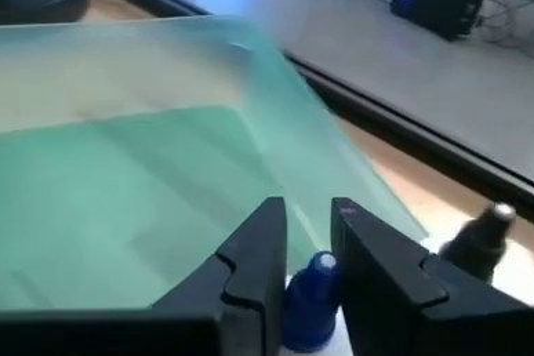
Question: Find the offset of the blue-capped food coloring bottle at column 307, row 283 from the fingertip point, expressed in the gripper frame.
Answer: Left 0.1in, down 0.2in, back 0.7in.

